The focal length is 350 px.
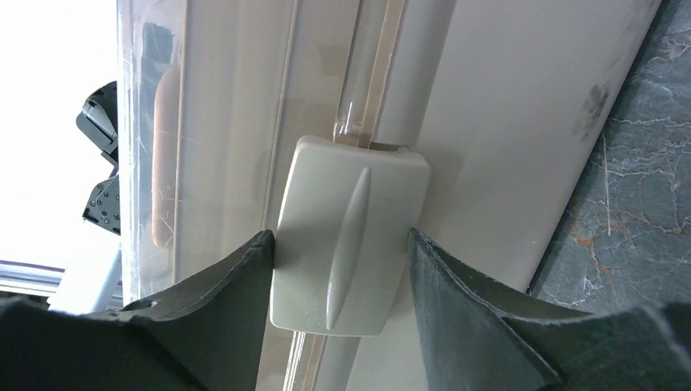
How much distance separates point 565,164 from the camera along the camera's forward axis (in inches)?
6.01

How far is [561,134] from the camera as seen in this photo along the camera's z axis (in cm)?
14.6

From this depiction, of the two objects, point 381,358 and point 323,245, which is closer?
point 323,245

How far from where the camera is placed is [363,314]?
0.509 feet

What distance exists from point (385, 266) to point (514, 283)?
0.256ft

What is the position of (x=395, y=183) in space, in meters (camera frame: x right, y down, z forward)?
(0.019, -0.005, 0.133)

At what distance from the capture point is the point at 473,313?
0.071 metres

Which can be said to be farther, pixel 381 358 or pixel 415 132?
pixel 381 358

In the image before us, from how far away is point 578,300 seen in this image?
0.157m

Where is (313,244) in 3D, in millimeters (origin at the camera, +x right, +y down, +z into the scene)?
(-12, 19, 141)

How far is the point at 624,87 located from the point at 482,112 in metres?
0.072

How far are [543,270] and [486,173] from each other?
75 millimetres

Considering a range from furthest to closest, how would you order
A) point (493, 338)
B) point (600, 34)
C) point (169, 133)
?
point (169, 133), point (600, 34), point (493, 338)

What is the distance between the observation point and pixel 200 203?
171 mm

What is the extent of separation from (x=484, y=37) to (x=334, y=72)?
0.189 ft

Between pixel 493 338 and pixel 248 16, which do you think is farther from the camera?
pixel 248 16

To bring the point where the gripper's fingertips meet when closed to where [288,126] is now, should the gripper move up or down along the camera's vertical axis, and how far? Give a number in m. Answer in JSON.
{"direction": "up", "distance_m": 0.048}

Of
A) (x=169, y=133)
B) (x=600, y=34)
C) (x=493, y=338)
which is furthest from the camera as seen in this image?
(x=169, y=133)

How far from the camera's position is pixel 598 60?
0.137m

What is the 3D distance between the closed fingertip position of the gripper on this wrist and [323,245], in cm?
1.1

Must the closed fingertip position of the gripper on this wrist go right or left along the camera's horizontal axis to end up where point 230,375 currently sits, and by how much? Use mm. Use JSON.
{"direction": "left", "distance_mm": 27}

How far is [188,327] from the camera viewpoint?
2.53 inches

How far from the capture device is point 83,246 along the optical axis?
430 millimetres

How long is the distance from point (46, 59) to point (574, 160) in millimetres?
833

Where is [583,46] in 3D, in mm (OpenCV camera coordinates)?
(93, -58, 134)

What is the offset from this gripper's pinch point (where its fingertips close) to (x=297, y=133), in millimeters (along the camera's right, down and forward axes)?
(-20, -45, 8)
